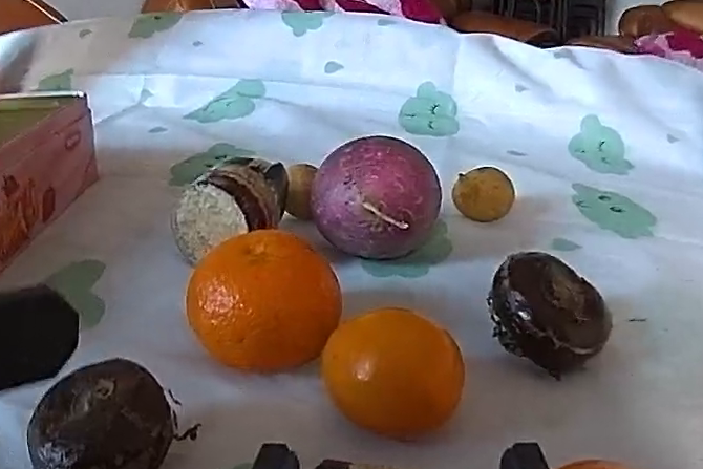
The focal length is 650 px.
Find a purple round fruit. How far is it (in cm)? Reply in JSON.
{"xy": [378, 187], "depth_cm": 23.7}
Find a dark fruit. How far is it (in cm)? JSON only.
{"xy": [547, 310], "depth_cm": 19.8}
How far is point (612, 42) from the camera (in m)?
3.277
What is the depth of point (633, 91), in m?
0.433
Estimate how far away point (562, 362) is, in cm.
19.7
